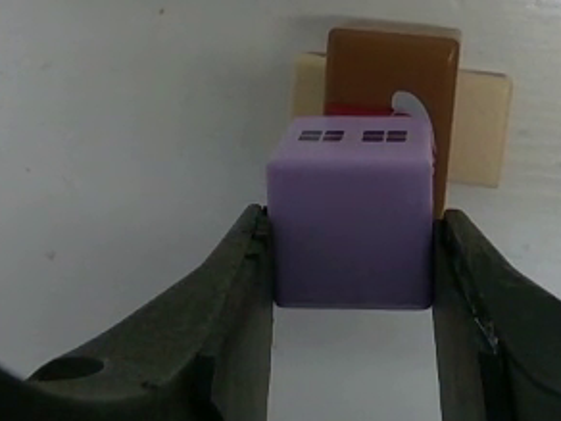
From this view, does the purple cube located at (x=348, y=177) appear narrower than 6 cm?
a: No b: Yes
b
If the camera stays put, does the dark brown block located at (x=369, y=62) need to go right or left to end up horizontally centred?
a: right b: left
b
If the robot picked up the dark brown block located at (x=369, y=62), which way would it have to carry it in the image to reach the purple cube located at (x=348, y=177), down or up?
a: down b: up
a
